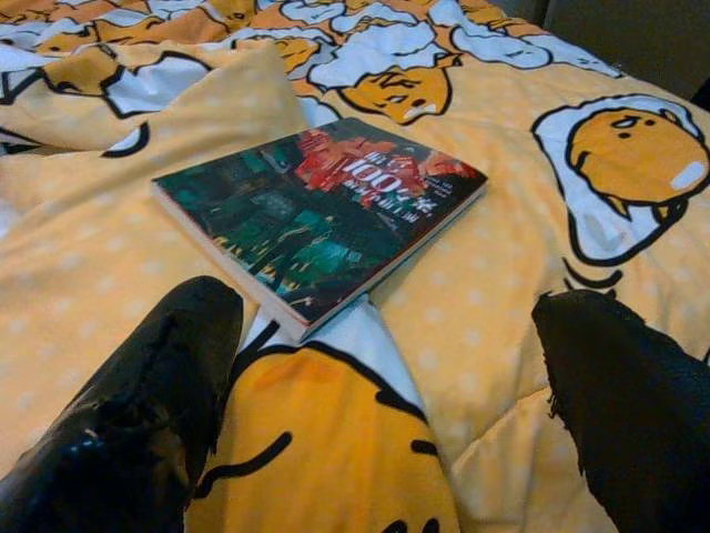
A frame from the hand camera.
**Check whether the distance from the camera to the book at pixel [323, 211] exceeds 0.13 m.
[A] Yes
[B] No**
[A]

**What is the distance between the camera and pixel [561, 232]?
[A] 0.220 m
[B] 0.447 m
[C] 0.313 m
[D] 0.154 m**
[C]

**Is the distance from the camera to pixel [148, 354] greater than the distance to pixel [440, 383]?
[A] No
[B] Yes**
[A]

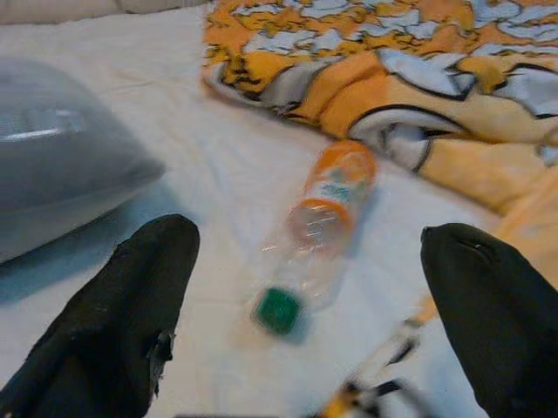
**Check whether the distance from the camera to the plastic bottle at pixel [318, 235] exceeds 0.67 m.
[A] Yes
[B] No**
[B]

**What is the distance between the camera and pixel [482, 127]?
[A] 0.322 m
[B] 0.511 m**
[A]

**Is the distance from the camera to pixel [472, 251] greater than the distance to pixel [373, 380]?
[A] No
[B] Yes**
[A]

